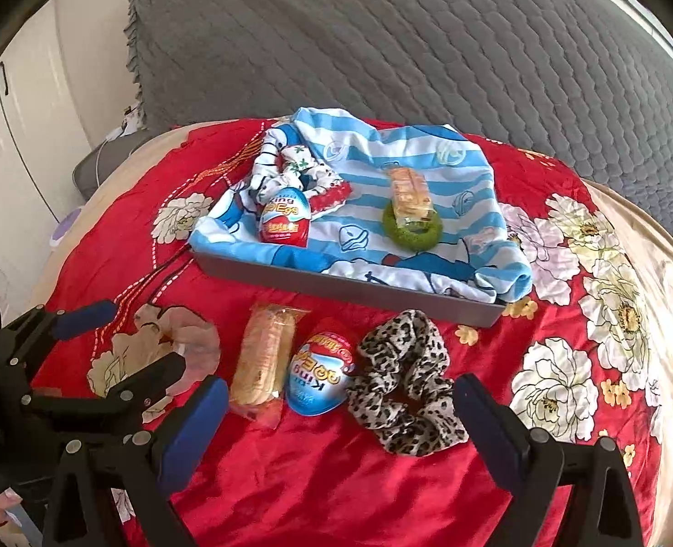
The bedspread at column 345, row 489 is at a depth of 154 millimeters.
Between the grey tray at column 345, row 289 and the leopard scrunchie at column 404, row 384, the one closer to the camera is the leopard scrunchie.
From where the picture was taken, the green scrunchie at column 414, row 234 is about 285 millimeters away.
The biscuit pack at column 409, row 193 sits 290 millimeters from the camera.
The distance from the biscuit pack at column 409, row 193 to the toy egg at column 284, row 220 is 135 millimeters.
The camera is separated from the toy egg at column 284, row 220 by 281 millimeters.
